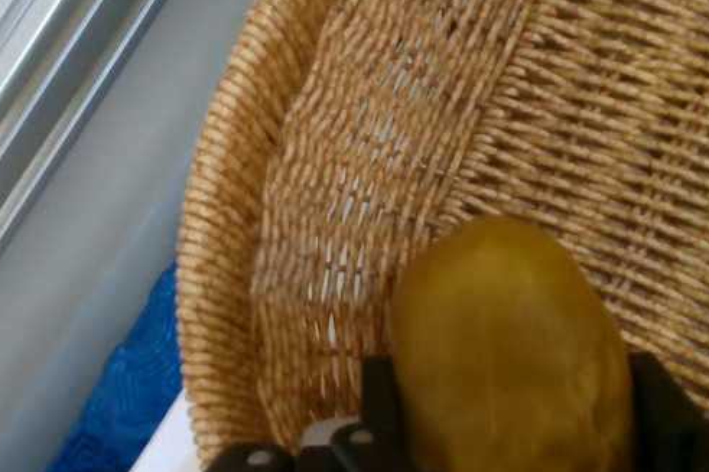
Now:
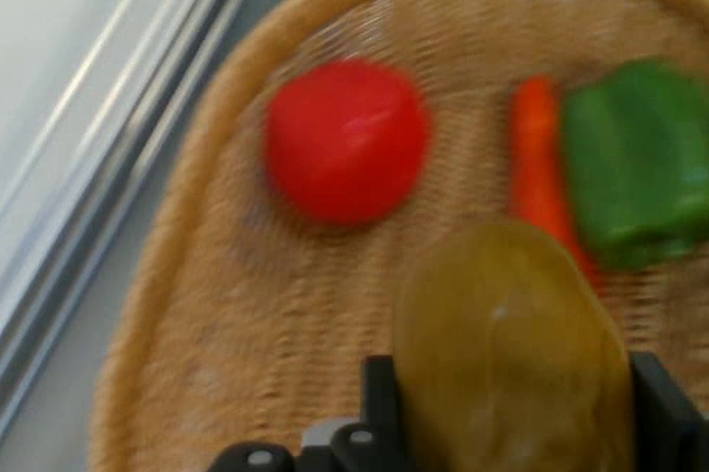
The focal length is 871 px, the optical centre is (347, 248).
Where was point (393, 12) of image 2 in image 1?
out of view
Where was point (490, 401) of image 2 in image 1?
moved
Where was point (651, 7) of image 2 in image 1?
out of view
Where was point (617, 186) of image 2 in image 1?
out of view
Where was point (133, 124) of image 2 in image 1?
out of view
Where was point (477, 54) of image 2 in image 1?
out of view
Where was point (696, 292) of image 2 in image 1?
out of view
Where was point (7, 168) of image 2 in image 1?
out of view
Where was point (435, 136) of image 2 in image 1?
out of view
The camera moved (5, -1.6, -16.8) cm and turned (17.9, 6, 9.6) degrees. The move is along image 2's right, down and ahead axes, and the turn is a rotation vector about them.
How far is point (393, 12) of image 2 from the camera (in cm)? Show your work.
Same point in image 1: out of view, so can't triangulate
Depth by eye: about 44.1 cm
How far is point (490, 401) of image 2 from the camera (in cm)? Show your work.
Same point in image 1: it moved, so can't triangulate
Depth by eye: about 15.8 cm
